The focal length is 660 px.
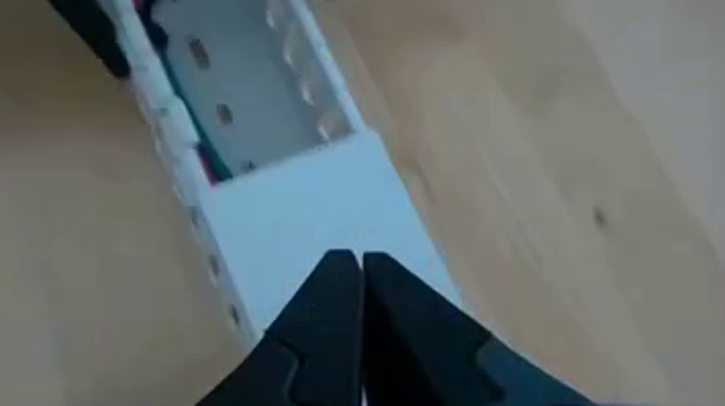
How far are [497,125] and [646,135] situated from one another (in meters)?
0.058

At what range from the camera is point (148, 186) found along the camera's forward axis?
20.8 cm

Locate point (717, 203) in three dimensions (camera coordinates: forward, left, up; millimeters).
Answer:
(255, -127, 0)

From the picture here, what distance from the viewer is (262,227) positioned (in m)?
0.167

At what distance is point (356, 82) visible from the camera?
0.773ft

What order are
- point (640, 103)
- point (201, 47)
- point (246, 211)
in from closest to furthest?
point (246, 211)
point (201, 47)
point (640, 103)

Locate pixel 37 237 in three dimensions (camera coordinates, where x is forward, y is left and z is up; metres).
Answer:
(0.196, 0.099, -0.011)

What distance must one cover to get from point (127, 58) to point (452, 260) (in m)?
0.120

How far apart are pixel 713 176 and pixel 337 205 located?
160 millimetres

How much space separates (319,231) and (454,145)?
3.32 inches

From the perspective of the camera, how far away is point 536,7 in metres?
0.262

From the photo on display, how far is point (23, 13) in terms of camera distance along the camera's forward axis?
8.39 inches

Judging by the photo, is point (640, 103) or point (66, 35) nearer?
point (66, 35)

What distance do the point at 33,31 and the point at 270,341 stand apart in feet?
0.608

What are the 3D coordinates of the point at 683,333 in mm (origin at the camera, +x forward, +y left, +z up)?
(237, -106, -43)

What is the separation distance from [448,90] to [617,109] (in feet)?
0.215

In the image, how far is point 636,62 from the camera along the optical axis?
265mm

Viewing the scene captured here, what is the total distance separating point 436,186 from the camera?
23.1 cm

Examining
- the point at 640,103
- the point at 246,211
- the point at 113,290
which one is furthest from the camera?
the point at 640,103

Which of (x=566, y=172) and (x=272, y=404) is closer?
(x=272, y=404)

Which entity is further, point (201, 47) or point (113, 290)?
point (201, 47)

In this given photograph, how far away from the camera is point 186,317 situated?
0.201 meters

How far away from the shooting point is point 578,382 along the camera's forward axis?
0.224 meters
